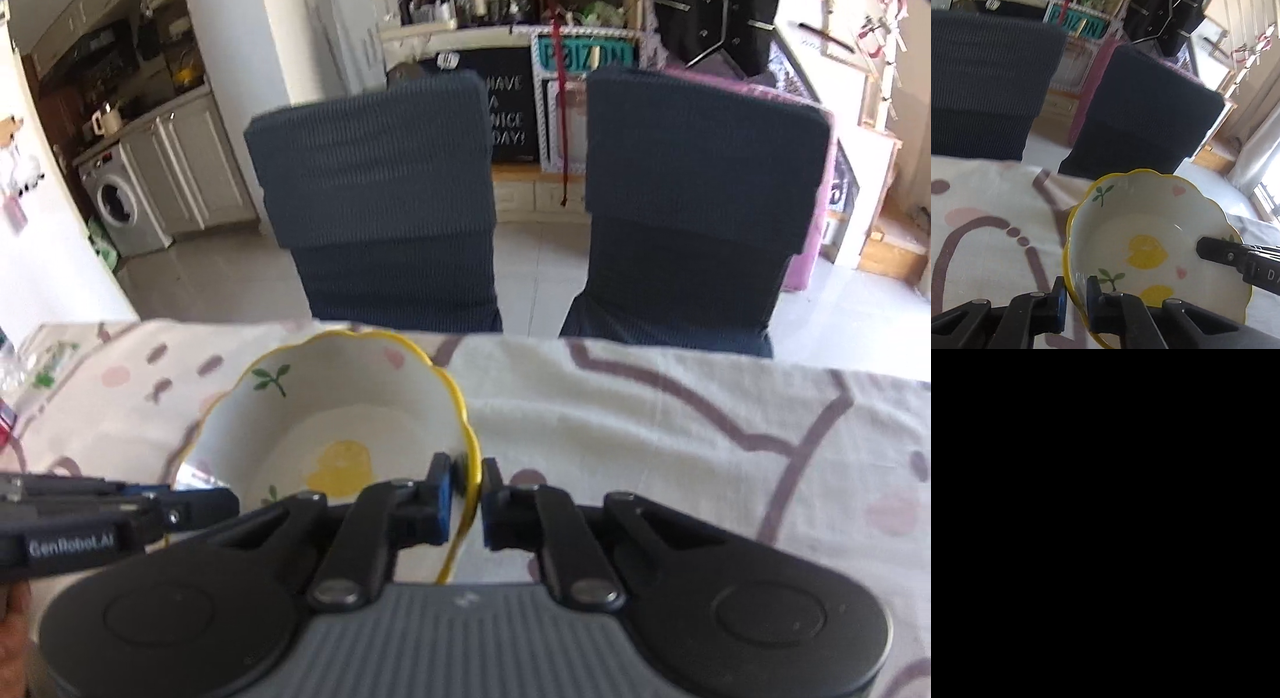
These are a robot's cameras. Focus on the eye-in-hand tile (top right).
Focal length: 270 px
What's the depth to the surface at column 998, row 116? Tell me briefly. Depth: 63.5 cm.
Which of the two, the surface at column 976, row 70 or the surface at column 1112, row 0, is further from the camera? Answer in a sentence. The surface at column 1112, row 0 is the farther one.
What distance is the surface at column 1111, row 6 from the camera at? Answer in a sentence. It's about 151.5 cm away.
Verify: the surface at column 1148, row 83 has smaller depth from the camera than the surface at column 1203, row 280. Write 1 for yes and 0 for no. 0
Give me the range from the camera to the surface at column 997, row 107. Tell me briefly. 61.4 cm from the camera.
